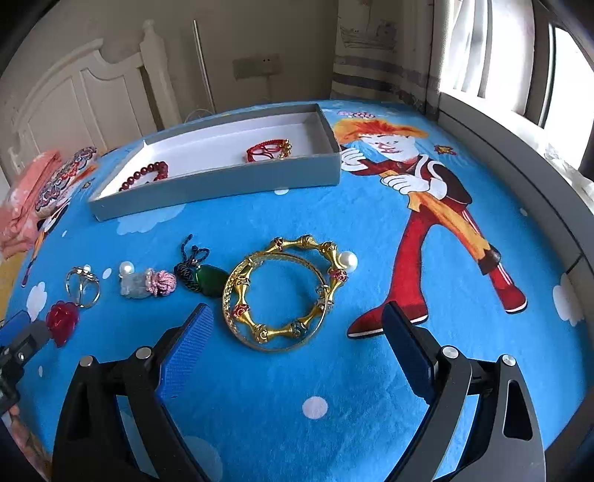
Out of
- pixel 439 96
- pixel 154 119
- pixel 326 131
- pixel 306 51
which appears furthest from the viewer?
pixel 154 119

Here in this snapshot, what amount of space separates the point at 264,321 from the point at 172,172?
9.06 inches

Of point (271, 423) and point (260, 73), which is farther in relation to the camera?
point (260, 73)

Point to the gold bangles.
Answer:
(286, 291)

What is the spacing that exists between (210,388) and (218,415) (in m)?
0.02

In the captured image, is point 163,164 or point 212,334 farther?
point 163,164

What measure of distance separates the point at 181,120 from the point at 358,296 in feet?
3.31

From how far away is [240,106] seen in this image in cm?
78.7

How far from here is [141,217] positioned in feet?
0.66

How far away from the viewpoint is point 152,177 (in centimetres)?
25.0

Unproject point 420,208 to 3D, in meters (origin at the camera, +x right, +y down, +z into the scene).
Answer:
(0.105, -0.032, 0.177)

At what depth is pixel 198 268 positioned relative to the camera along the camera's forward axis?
0.15 metres

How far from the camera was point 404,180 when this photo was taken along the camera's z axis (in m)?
0.20

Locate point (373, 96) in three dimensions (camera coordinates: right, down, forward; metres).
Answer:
(0.203, -0.401, 0.500)

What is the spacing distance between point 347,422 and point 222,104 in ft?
3.31

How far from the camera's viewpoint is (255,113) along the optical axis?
290 millimetres

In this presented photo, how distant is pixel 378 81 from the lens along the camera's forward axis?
0.47 metres

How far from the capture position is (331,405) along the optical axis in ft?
0.31
